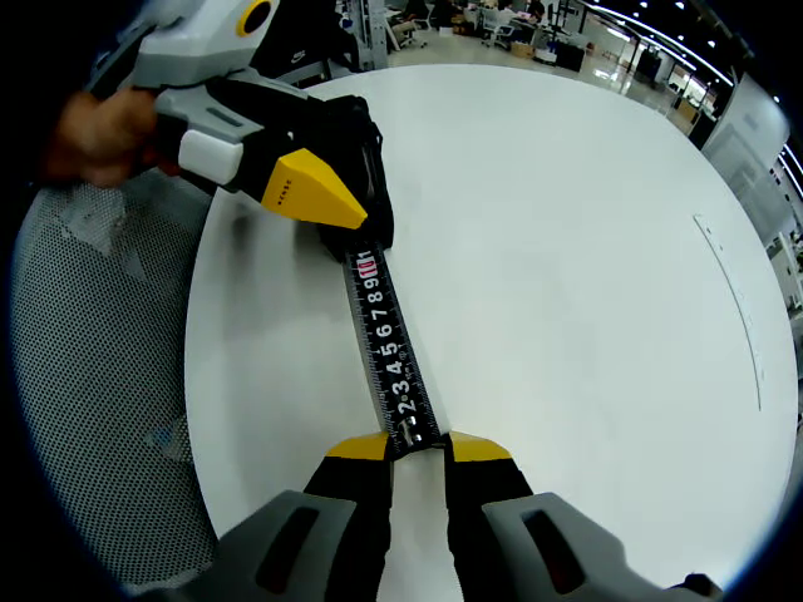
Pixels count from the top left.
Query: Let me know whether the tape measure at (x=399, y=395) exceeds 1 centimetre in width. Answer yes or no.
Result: Yes.
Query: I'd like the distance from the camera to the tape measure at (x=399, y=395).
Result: It's about 121 millimetres away.
